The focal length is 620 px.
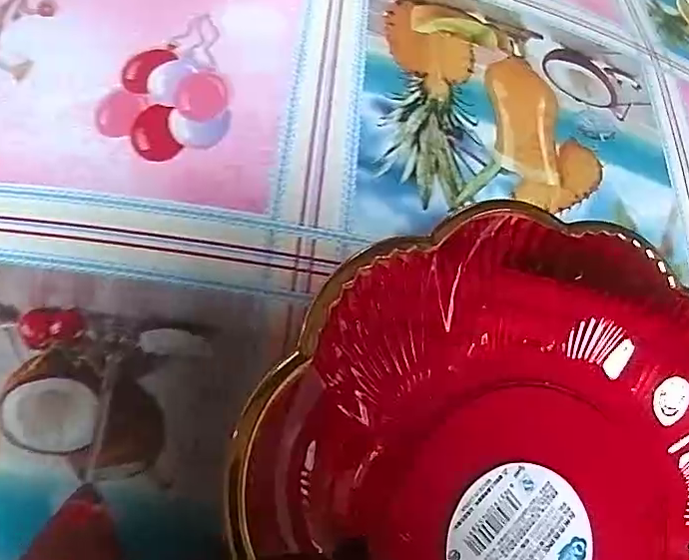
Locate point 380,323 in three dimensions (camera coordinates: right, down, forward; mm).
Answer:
(8, 9, 133)

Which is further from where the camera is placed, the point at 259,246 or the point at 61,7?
the point at 61,7

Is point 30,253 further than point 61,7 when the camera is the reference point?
No

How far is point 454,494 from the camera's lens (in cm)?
13.6

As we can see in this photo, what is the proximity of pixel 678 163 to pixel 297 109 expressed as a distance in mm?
153

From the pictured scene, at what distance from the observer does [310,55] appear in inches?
7.71

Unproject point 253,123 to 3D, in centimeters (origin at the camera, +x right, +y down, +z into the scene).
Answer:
(-2.6, -4.7, 17.8)

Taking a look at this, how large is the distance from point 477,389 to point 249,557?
7.1 cm

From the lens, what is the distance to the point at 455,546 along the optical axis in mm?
131

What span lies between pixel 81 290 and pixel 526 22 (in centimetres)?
20.0

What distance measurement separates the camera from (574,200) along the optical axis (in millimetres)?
194

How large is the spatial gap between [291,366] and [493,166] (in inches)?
4.31

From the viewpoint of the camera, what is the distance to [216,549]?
12.6 centimetres

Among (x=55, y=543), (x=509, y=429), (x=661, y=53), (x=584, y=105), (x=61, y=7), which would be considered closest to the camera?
(x=55, y=543)

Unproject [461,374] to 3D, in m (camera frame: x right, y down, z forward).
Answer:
(0.028, 0.022, 0.144)

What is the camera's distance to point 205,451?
5.30 inches

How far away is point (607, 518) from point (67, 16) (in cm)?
22.9

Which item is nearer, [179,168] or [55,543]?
[55,543]

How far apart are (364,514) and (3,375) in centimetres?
9.2

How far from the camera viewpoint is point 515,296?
149 mm

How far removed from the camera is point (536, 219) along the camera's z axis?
145 mm

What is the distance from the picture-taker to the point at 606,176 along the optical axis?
20.4 centimetres

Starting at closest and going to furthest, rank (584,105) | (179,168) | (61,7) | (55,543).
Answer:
(55,543), (179,168), (61,7), (584,105)
